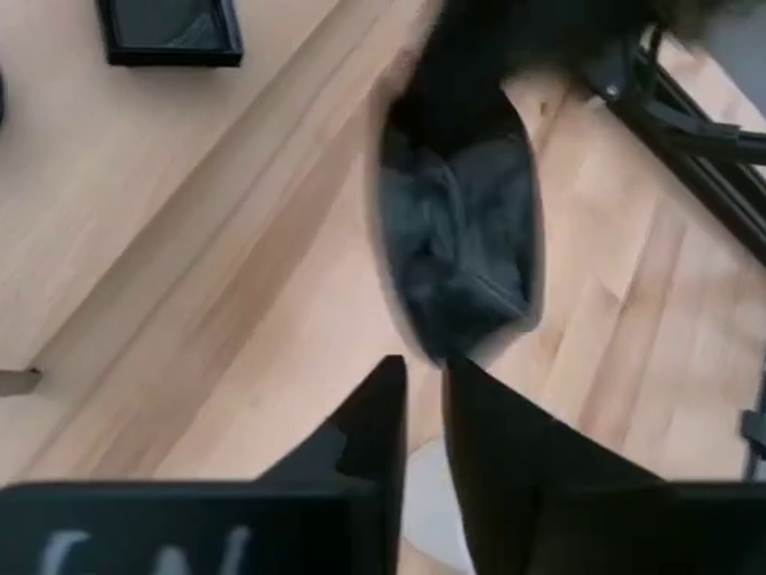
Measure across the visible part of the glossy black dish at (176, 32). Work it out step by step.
Real size ≈ 6.2 cm
Edge pixels: (102, 33), (240, 33)
Size in the image = 240 − 102 = 138 px
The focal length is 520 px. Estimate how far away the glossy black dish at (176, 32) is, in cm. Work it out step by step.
Depth = focal length × real size / size in the image = 520 × 6.2 / 138 = 23.4 cm
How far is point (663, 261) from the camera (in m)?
0.480
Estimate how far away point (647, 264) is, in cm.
46.8
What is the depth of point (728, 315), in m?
0.509
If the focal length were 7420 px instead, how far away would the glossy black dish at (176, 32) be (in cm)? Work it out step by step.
Depth = focal length × real size / size in the image = 7420 × 6.2 / 138 = 333.4 cm
